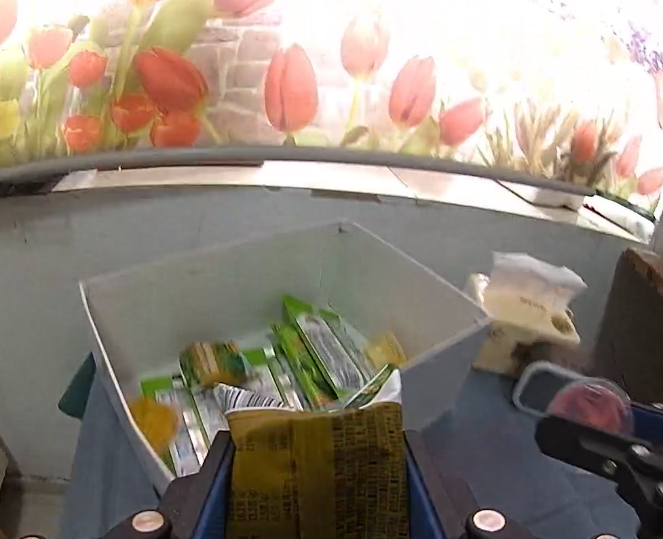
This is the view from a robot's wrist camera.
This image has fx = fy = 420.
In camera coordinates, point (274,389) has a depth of 0.363 meters.
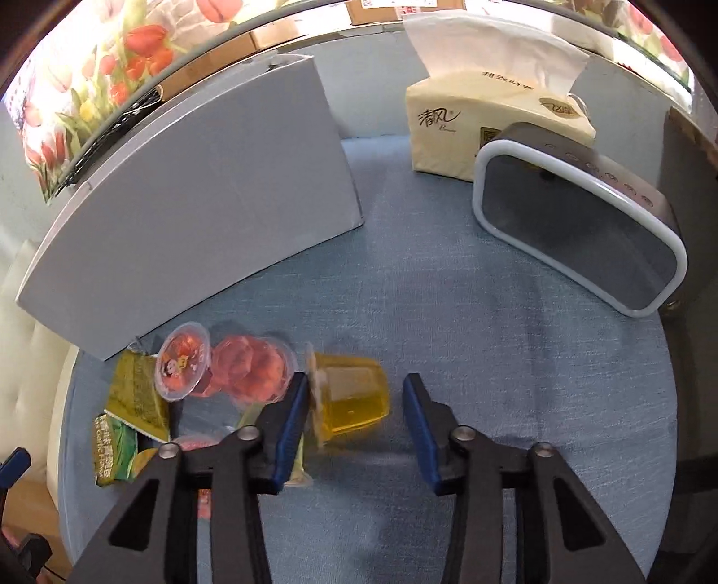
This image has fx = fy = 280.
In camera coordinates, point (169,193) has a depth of 0.112 meters.
